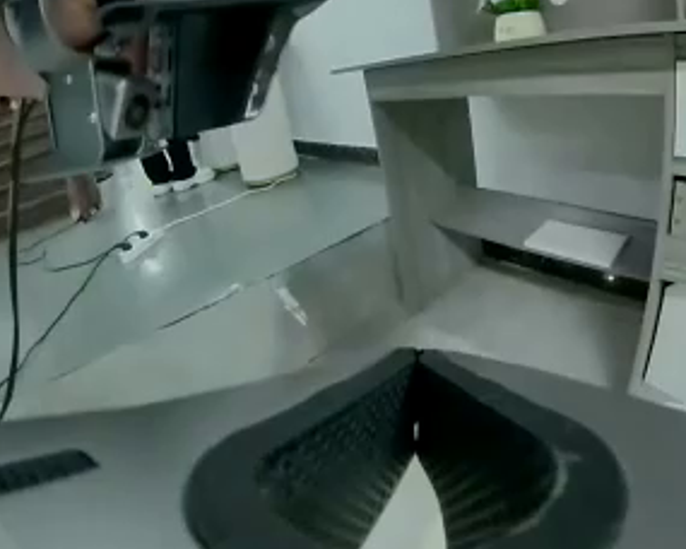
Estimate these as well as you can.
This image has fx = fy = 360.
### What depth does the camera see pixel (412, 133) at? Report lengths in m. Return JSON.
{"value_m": 0.903}

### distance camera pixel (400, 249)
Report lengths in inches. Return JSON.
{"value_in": 40.5}

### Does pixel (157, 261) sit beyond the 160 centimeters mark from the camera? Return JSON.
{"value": false}

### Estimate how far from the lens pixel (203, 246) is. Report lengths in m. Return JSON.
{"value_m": 1.214}

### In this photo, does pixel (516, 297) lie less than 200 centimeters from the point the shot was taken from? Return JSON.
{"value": true}

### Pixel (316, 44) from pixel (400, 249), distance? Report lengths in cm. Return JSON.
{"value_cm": 120.8}

